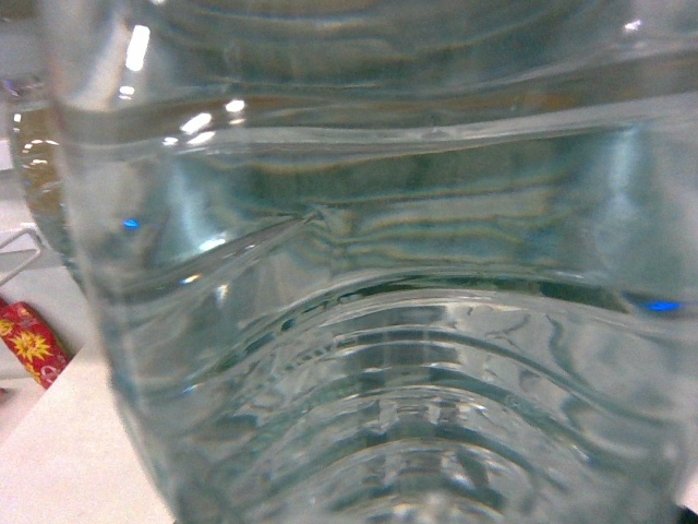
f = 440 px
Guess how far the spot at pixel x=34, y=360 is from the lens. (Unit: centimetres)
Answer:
65.0 cm
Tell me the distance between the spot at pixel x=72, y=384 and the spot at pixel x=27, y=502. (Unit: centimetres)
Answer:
9.5 cm
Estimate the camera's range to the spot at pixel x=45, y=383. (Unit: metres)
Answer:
0.665 m
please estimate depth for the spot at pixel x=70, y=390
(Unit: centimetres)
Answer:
32.7 cm
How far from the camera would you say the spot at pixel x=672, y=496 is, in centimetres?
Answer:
18.5 cm
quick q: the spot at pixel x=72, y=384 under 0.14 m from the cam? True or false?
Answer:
false
